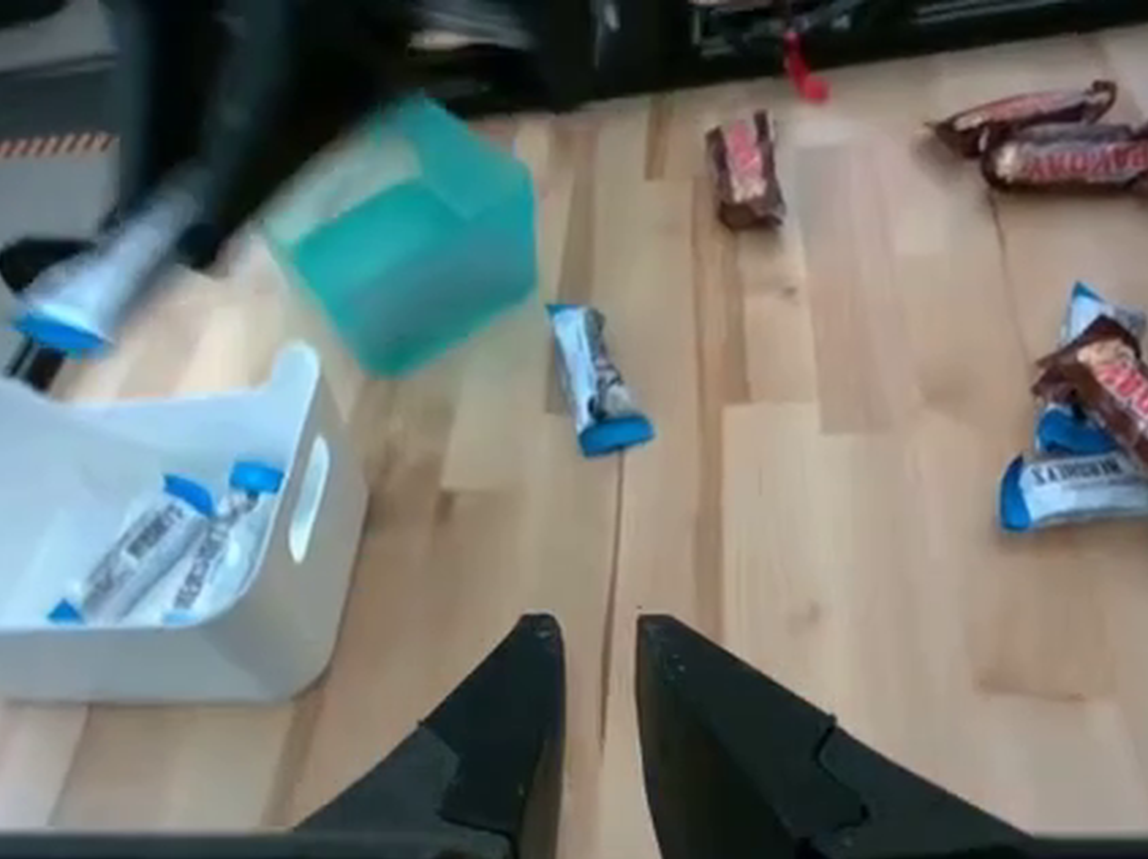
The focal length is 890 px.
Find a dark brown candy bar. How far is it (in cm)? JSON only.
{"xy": [991, 120], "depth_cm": 46.2}
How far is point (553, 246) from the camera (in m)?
0.513
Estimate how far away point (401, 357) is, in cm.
46.8
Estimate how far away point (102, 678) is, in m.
0.356
